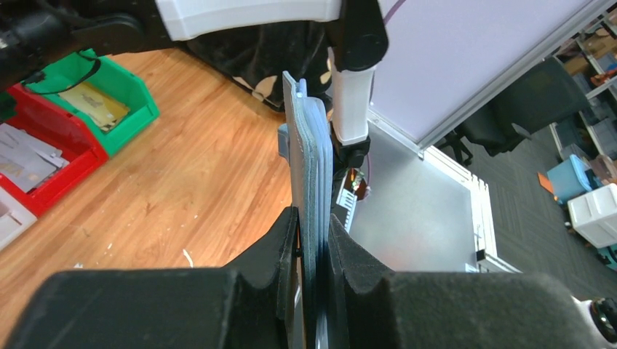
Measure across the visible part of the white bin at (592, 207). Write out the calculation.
Actual span ≈ 54.3 cm
Edge pixels: (592, 191), (592, 244)
Span in the image = 244 - 191 = 53 px
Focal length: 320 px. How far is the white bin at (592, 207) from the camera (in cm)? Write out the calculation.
Distance = focal length · actual span / span in the image = 320 · 54.3 / 53 = 327.8 cm
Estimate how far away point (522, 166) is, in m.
3.473
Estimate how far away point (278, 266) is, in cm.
7.9
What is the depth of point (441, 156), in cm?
100.1
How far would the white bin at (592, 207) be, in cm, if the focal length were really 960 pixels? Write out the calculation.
Distance = focal length · actual span / span in the image = 960 · 54.3 / 53 = 983.5 cm
